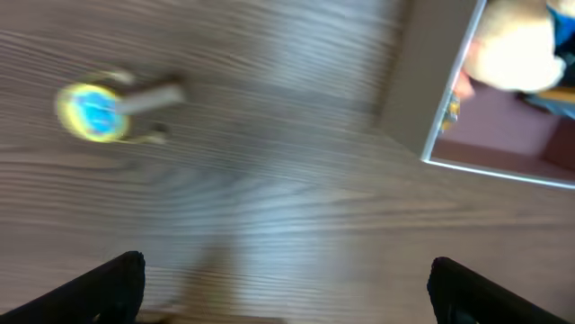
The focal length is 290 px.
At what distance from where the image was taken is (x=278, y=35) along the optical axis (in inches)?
9.68

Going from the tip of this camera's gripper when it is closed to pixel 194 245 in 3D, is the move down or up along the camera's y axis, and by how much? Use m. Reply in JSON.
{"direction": "down", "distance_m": 0.054}

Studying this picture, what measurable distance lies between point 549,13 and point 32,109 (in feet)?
1.346

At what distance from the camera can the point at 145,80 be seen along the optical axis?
24.9 cm

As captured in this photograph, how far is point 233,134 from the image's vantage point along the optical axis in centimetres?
27.2

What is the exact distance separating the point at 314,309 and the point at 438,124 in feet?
0.902

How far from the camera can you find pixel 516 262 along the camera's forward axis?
0.363 m

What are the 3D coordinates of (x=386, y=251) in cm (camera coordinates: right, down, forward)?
(11.4, 10.3, 33.8)

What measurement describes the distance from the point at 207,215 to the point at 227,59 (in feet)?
0.505

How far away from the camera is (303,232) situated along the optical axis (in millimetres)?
318

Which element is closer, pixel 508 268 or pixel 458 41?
pixel 458 41

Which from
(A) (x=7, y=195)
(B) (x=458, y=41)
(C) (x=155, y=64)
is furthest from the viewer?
(A) (x=7, y=195)

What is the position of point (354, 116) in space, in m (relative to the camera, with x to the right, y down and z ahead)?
(0.062, -0.044, 0.277)

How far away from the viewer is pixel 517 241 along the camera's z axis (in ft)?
1.152

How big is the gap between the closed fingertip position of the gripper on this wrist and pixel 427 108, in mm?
157

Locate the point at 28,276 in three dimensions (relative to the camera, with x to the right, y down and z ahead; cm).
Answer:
(-27.7, 12.0, 30.7)

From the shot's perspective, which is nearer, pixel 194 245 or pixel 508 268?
pixel 194 245

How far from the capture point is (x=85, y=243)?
0.298m

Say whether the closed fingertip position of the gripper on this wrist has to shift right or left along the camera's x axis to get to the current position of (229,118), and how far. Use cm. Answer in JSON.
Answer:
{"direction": "left", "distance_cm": 5.3}

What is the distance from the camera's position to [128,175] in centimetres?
27.7

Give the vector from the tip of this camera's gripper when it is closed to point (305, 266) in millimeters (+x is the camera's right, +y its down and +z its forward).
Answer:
(19, 85, 239)

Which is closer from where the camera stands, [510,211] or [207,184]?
[207,184]

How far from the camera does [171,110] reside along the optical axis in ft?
0.852

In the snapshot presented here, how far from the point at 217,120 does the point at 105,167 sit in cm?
11.6

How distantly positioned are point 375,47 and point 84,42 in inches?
9.55

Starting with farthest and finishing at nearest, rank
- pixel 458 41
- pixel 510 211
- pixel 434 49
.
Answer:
pixel 510 211, pixel 434 49, pixel 458 41

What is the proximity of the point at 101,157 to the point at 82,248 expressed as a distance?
107 millimetres
